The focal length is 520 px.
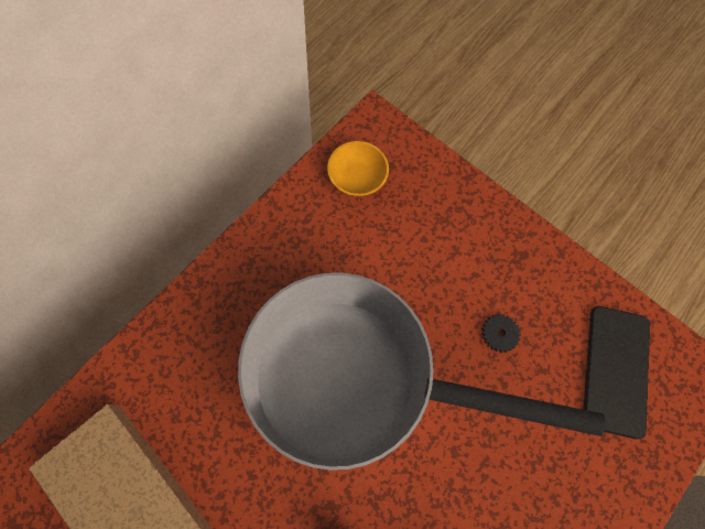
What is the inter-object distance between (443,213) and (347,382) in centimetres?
26.6

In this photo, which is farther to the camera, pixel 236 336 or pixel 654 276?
pixel 654 276

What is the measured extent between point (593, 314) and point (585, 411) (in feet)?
0.671

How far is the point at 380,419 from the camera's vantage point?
62.6cm

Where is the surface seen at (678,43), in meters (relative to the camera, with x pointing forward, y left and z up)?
(1.625, -1.016, 0.690)

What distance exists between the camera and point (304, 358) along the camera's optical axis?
64.5cm

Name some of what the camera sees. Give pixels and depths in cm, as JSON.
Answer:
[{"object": "gear", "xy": [496, 338], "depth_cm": 66.0}, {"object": "bowl", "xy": [358, 169], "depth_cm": 73.3}, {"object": "pot", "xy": [356, 375], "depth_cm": 64.1}, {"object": "phone", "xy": [618, 370], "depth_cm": 65.2}]

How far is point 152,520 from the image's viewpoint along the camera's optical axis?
21.63 inches

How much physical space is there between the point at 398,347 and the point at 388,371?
3.3 cm

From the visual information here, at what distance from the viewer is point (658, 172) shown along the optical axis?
1.473 meters

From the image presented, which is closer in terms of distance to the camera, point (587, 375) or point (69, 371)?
point (587, 375)

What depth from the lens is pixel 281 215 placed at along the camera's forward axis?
2.328 feet

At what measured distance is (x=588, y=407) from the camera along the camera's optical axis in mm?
636

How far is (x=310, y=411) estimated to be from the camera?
0.625 m

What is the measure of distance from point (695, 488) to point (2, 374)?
1.232 meters

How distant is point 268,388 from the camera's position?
63.2 centimetres

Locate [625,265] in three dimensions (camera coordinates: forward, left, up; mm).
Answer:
(1379, -722, -1)

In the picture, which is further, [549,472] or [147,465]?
[549,472]
